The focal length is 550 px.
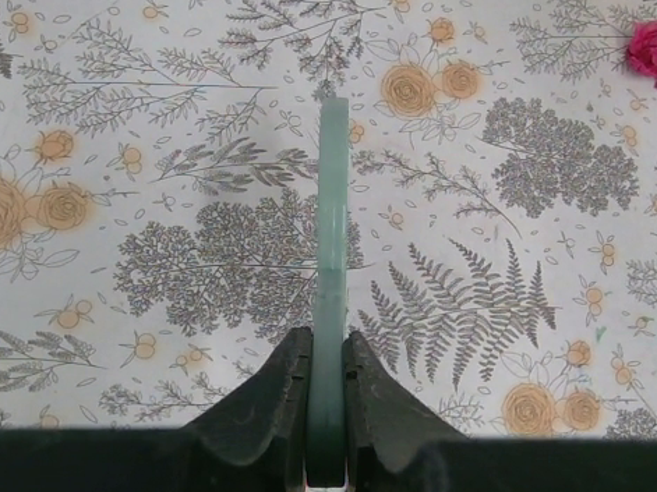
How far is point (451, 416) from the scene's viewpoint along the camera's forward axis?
1.155 ft

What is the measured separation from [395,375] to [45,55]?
0.299 m

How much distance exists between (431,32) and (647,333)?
0.886 ft

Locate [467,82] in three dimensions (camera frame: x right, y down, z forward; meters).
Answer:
(0.101, -0.118, 0.396)

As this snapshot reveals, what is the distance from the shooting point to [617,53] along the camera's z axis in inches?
16.80

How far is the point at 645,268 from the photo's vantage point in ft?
1.310

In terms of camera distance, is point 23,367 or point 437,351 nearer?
point 23,367

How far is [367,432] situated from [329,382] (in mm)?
49

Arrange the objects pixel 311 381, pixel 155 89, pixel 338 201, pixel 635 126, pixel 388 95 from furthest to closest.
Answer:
pixel 635 126 > pixel 388 95 > pixel 155 89 > pixel 338 201 > pixel 311 381

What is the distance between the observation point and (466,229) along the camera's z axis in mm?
376

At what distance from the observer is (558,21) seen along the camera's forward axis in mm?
421

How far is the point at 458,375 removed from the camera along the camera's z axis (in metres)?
0.358

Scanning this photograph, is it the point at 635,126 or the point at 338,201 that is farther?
the point at 635,126

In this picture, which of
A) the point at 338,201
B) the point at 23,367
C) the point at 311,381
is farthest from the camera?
the point at 23,367

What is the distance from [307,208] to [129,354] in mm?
142

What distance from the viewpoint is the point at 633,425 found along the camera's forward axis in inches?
14.82

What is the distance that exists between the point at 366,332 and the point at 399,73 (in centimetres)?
18.3

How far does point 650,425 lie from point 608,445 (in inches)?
16.63

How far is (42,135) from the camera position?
1.092ft

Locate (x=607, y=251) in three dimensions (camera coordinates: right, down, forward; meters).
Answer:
(0.205, 0.004, 0.395)

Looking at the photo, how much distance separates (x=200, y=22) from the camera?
1.195ft

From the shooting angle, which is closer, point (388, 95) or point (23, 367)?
point (23, 367)

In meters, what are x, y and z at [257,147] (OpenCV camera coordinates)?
(-0.046, -0.064, 0.358)
